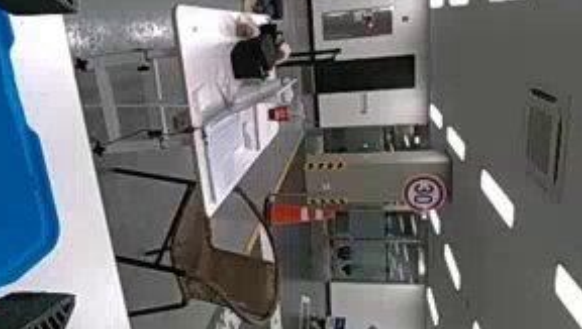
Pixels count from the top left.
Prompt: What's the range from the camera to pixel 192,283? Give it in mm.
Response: 1902 millimeters

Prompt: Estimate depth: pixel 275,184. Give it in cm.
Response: 628.8 centimeters

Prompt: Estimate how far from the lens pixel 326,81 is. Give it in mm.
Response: 9721 millimeters

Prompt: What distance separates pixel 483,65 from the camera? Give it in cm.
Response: 582.4 centimeters

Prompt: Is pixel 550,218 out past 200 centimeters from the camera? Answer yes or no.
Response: yes

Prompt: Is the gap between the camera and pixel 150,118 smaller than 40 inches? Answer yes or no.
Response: no

